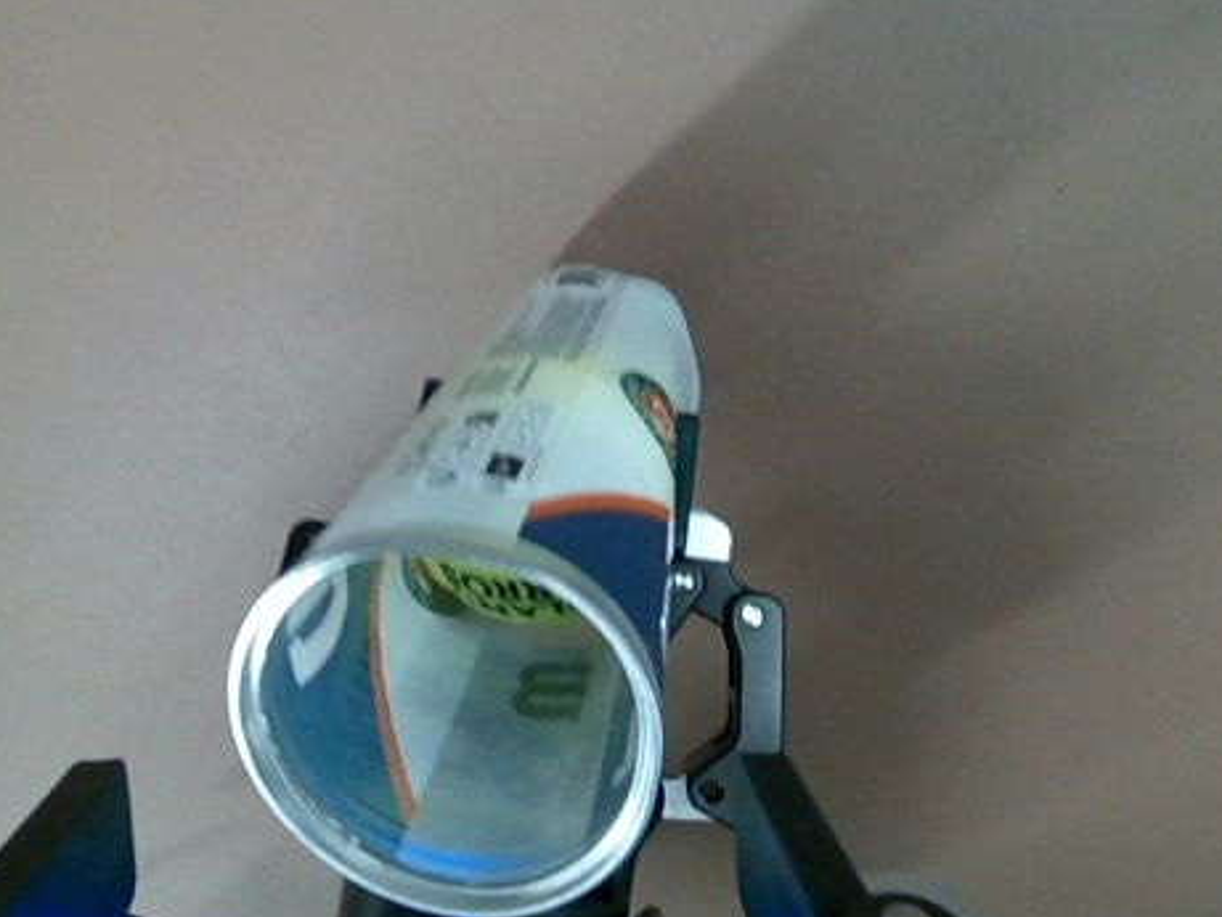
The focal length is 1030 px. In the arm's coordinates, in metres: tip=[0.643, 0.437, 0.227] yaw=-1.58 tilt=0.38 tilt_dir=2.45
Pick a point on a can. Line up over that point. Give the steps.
Can: pixel (446, 679)
Going straight down, the gripper lands at: (512, 580)
Gap right in the picture ≈ -0.011 m
Gap up in the picture ≈ -0.017 m
Picture right, in the arm's axes = (cos(yaw), sin(yaw)) = (cos(-1.58), sin(-1.58)) = (-0.009, -1.000)
Picture up, in the arm's axes = (-sin(yaw), cos(yaw)) = (1.000, -0.009)
Move = gap right × picture right + gap up × picture up = -0.011 × (-0.009, -1.000) + (-0.017) × (1.000, -0.009) = (-0.017, 0.011) m
New position = tip + move = (0.643, 0.437) + (-0.017, 0.011) = (0.626, 0.448) m
Length of the move = √((-0.017)² + 0.011²) = 0.02025 m
Lined up to begin with (within 0.02 m)? 0.02025 ≥ 0.02, so no
